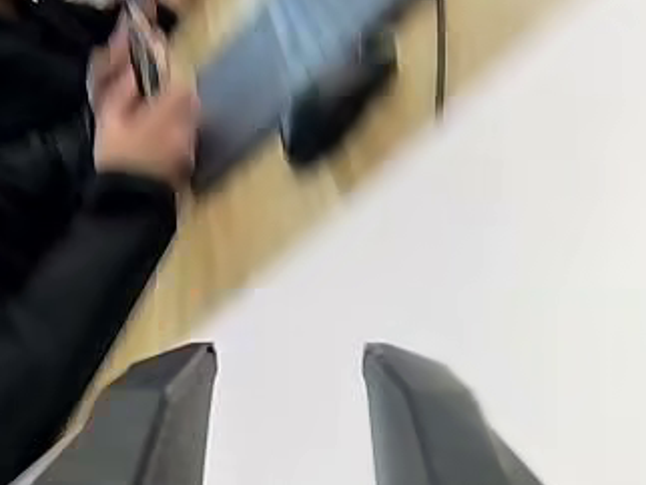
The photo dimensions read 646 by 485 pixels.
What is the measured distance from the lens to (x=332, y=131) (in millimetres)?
427

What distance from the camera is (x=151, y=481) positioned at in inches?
2.39

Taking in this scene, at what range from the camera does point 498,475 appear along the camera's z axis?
2.52 inches

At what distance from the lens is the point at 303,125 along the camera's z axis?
438mm

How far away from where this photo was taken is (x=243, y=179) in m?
0.499

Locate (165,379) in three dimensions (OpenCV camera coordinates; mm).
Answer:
(-20, 18, 75)

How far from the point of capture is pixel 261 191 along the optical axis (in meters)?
0.465

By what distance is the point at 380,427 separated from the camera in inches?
3.15

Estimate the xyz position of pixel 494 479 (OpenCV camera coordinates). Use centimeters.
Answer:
(1.8, 2.5, 6.3)

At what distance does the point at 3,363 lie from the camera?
0.433 meters

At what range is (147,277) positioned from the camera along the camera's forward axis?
0.505 metres
